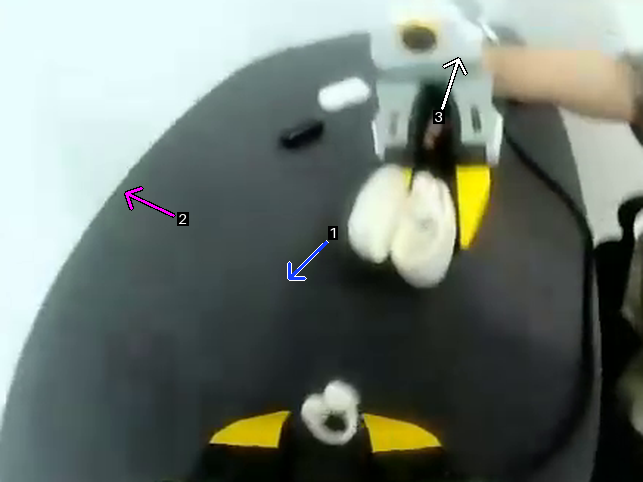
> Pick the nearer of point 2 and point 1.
point 1
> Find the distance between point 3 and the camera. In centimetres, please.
17.9 centimeters
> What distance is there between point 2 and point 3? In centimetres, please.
50.5 centimeters
